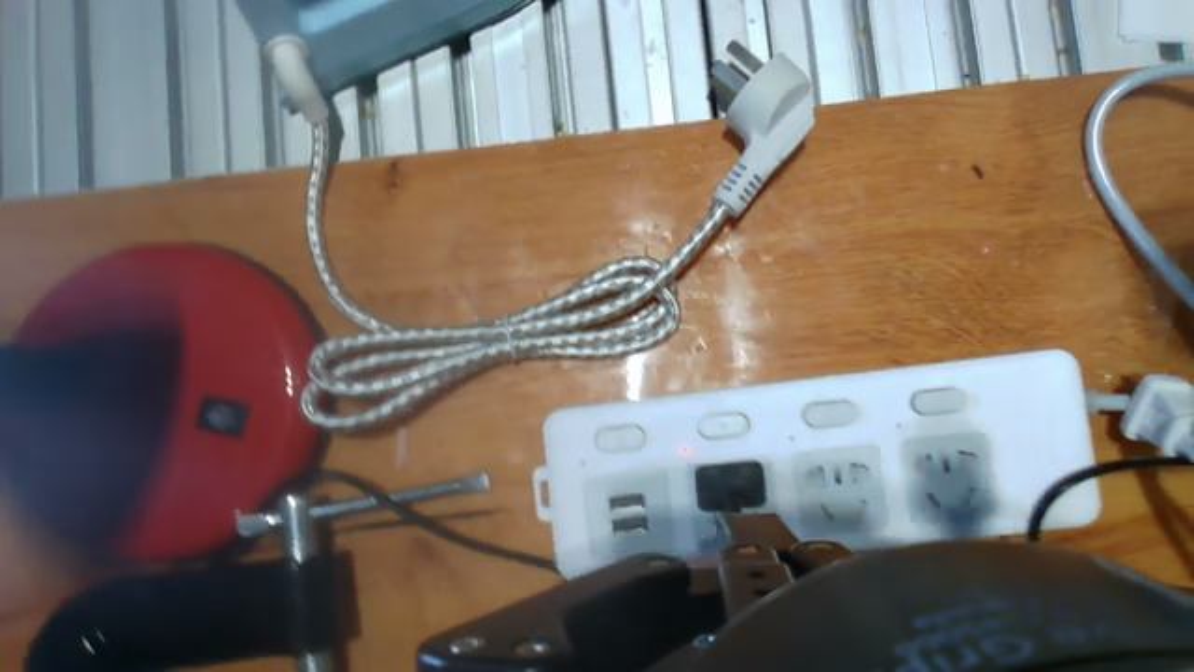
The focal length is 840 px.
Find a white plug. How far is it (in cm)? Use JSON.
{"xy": [1159, 417], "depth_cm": 32.8}
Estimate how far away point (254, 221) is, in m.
0.39
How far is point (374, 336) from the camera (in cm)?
35.7
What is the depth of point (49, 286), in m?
0.39
